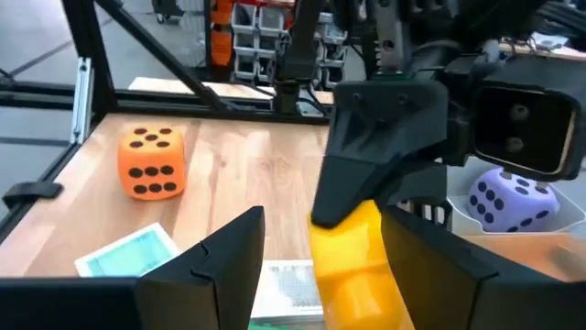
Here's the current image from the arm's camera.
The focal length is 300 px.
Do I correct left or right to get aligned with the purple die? right
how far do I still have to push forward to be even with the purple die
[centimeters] 26.5
